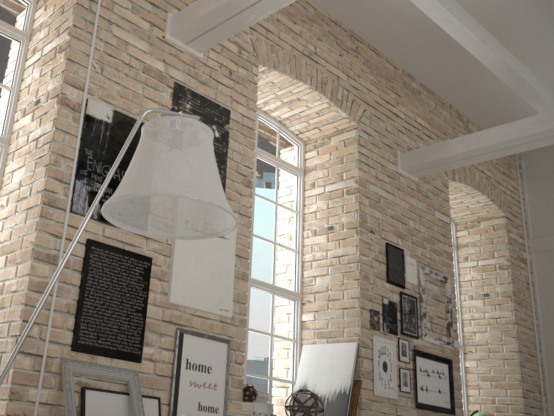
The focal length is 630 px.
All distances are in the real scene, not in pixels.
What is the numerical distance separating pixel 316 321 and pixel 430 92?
3.29 meters

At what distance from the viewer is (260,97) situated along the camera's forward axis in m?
6.14

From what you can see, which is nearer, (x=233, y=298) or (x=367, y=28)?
(x=233, y=298)

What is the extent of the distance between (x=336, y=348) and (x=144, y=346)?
2323mm

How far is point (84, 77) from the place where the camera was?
157 inches

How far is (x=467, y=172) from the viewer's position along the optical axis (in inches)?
319

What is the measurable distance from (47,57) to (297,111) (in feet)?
9.33

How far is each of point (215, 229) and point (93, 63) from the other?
2.34 meters

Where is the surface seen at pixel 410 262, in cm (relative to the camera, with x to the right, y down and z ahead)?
(130, 54, 663)

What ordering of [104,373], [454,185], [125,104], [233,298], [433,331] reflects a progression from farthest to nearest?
[454,185], [433,331], [233,298], [125,104], [104,373]

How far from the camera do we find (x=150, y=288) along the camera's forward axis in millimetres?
4056

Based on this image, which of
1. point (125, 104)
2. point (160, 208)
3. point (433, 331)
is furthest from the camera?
point (433, 331)

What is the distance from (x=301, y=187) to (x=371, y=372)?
6.42ft

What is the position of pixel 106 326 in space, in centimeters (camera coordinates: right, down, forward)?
(-102, 72, 372)

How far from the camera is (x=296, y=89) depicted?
5.99m

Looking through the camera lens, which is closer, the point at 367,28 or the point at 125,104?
the point at 125,104

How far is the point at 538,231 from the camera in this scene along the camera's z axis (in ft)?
29.9

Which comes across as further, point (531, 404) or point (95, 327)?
point (531, 404)

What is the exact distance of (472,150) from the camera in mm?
6414

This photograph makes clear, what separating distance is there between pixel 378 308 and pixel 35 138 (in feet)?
11.6

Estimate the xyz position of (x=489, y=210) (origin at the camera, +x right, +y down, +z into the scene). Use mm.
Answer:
(2664, 28, 8687)

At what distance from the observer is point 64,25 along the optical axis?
4072 mm

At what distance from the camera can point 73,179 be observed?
3747 mm
